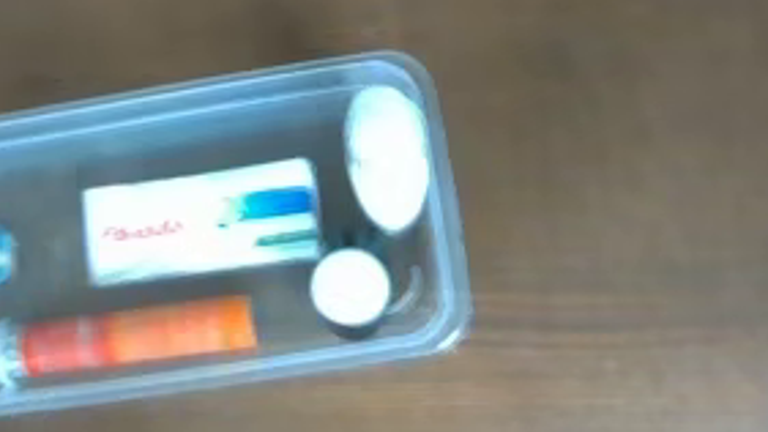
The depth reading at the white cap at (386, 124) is 37.5 cm.
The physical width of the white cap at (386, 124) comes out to 3.4 cm.
